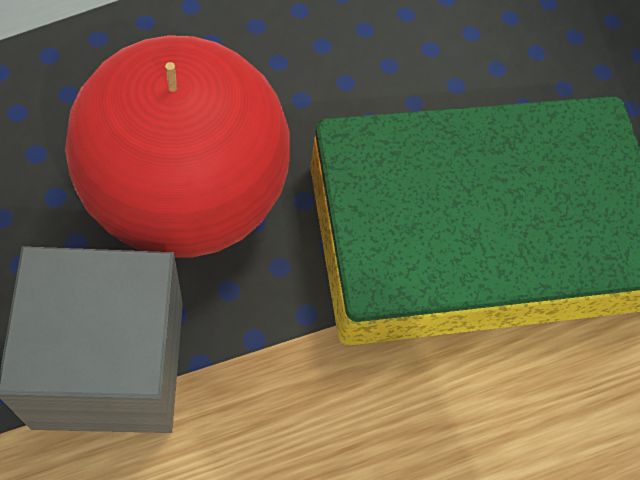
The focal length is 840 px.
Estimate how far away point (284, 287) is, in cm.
28.5
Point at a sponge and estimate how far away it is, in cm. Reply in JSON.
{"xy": [478, 217], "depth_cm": 26.9}
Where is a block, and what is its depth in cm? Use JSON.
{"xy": [93, 340], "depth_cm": 22.7}
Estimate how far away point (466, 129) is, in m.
0.283
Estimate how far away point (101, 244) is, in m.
0.287
